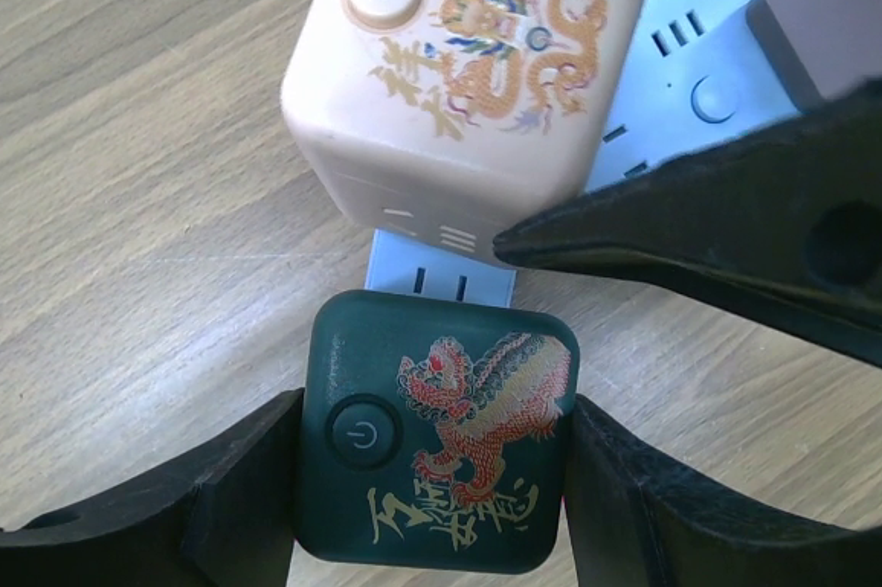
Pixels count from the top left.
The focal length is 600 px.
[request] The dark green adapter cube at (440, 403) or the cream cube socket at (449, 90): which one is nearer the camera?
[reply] The cream cube socket.
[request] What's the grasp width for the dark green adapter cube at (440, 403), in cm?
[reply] 5.5 centimetres.
